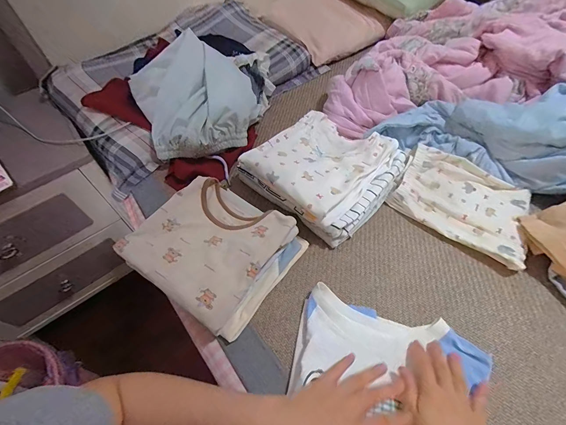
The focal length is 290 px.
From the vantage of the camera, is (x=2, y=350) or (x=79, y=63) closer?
(x=2, y=350)

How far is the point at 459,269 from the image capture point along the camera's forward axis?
1.665 ft

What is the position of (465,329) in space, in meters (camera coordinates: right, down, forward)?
(0.278, 0.178, 0.443)

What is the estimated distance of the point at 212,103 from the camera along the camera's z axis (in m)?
0.643

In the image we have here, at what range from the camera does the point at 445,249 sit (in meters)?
0.535

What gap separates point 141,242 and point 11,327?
64.7 cm

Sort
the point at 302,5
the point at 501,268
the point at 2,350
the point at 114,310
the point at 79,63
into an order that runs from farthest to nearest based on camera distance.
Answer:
the point at 302,5, the point at 114,310, the point at 79,63, the point at 2,350, the point at 501,268

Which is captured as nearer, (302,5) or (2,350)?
(2,350)

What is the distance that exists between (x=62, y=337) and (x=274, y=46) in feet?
3.681

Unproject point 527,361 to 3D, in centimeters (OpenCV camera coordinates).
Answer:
(34.3, 21.0, 40.9)

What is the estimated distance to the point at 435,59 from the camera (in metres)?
0.724

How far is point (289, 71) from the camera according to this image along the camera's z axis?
2.912 feet

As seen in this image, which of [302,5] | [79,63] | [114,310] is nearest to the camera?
[79,63]

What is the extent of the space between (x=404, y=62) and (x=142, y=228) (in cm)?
68.8

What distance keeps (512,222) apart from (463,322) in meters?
0.222

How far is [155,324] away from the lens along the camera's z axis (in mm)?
1039

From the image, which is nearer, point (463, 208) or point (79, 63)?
point (463, 208)

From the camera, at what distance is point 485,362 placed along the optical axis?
38.8cm

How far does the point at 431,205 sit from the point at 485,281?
16.0 cm

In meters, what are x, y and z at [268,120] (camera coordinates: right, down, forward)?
(-0.041, -0.260, 0.820)

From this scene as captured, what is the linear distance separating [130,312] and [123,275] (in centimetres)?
15.1

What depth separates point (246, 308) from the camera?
46.5cm

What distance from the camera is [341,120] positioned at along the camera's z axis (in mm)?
707
